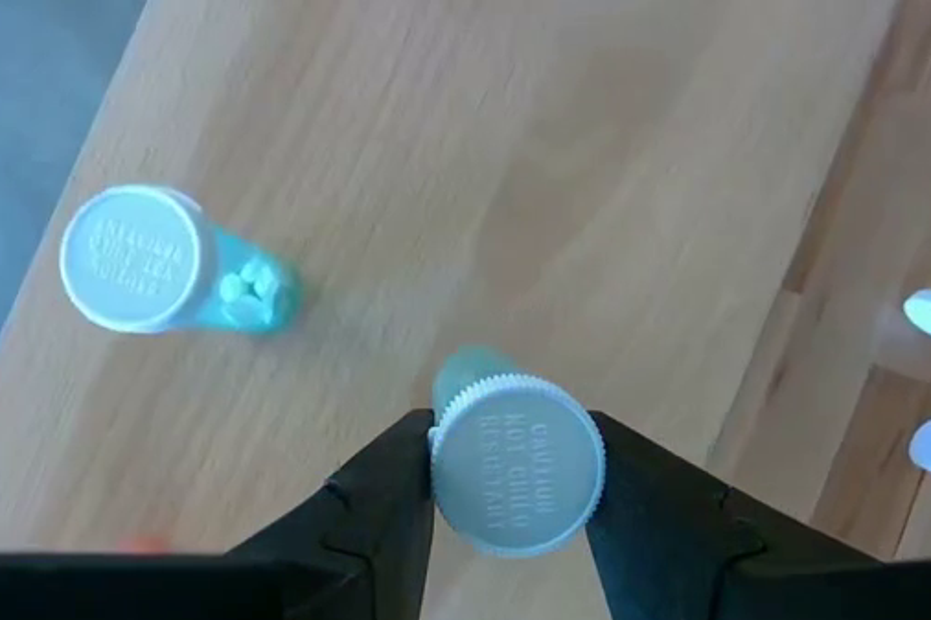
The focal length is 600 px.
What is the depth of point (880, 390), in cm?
29.4
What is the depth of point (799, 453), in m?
0.297
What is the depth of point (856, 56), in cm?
15.4
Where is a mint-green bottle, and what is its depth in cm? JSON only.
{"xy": [512, 459], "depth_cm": 8.8}
